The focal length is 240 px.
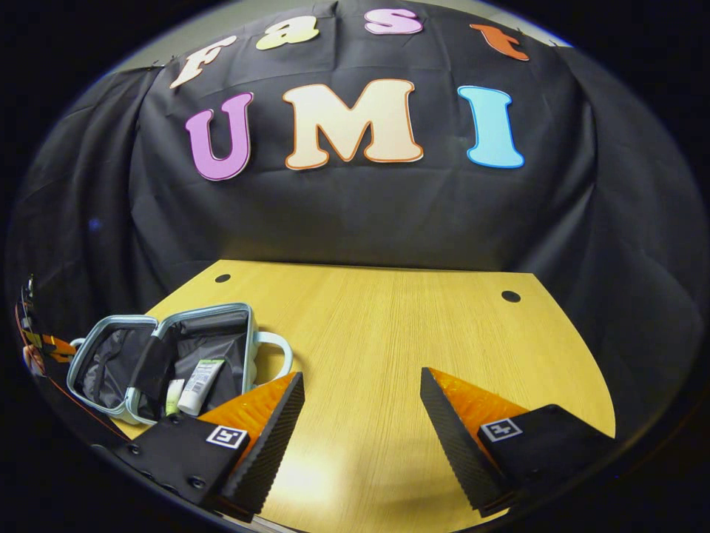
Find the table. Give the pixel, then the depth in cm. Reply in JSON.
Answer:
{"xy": [374, 333], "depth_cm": 45.5}

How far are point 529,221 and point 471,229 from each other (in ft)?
0.66

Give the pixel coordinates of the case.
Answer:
(163,355)

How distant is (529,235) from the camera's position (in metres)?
0.57

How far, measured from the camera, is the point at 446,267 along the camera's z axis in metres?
0.67

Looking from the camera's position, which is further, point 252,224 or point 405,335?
point 252,224

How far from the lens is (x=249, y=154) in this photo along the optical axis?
1.908ft

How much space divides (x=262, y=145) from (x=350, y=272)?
510mm

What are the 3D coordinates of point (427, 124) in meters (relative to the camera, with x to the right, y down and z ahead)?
(0.184, -0.420, 0.494)

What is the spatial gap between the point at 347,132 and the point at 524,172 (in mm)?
504

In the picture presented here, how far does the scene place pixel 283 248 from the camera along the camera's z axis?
730 mm

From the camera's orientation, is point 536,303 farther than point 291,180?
No

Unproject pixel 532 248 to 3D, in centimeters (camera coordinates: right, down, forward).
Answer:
(55.1, -7.1, 59.1)

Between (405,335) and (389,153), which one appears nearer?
(405,335)

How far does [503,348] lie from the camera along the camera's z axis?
374mm

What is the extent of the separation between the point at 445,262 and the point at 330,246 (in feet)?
1.12

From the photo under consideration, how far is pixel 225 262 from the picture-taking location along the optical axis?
2.665 ft

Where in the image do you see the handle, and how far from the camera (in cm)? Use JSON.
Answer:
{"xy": [274, 352], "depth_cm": 40.8}

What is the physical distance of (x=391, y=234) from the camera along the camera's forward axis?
651 mm

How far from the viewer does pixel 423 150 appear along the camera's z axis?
0.53 m
